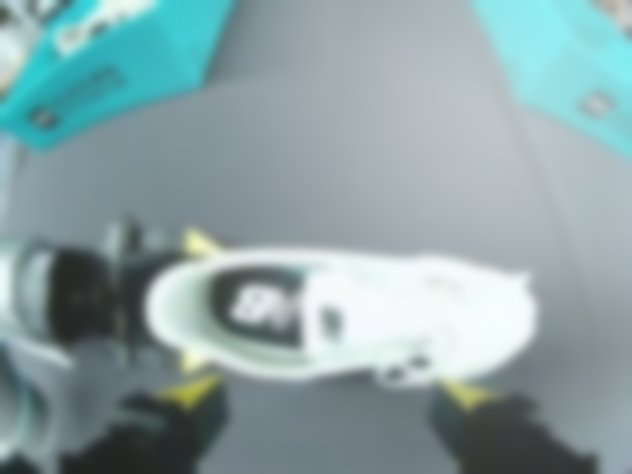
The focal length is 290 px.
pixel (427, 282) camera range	16.0 cm.
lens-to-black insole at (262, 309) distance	20.2 cm.
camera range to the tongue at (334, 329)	15.2 cm.
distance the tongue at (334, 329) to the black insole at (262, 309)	7.1 cm.
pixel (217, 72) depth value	30.1 cm.
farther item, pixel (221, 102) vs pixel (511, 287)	Pixel (221, 102).
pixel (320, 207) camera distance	25.7 cm.
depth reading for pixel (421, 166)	26.0 cm.
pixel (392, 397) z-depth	21.9 cm.
